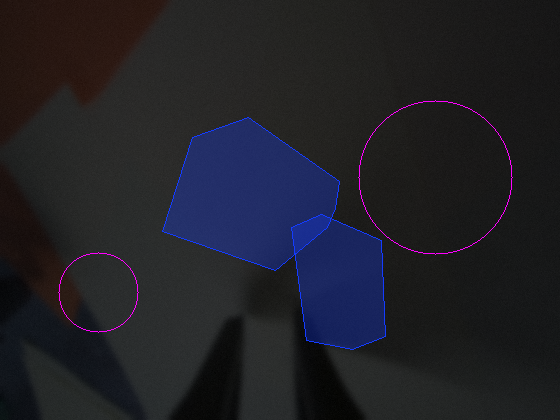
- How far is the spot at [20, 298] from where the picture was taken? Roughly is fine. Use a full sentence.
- The distance from the camera to the spot at [20, 298] is 15 cm.
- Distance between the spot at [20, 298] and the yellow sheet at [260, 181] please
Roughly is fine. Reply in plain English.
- Straight-line distance, the spot at [20, 298] to the yellow sheet at [260, 181]: 19 cm.
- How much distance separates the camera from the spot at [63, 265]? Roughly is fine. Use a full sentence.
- Measured from the camera, the spot at [63, 265] is 14 cm away.
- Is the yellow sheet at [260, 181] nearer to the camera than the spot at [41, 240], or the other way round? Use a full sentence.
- Comparing how far the spot at [41, 240] and the yellow sheet at [260, 181] are from the camera, the nearer is the yellow sheet at [260, 181].
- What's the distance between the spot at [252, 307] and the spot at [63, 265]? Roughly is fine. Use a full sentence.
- As the crow flies, the spot at [252, 307] to the spot at [63, 265] is 13 cm.
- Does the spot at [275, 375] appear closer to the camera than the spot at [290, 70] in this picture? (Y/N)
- N
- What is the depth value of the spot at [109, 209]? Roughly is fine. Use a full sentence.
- In camera coordinates, the spot at [109, 209] has a depth of 11 cm.
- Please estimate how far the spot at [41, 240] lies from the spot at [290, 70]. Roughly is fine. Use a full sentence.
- The Euclidean distance from the spot at [41, 240] to the spot at [290, 70] measures 18 cm.
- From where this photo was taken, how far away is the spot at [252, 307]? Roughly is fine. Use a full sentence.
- From where the picture was taken, the spot at [252, 307] is about 11 cm away.
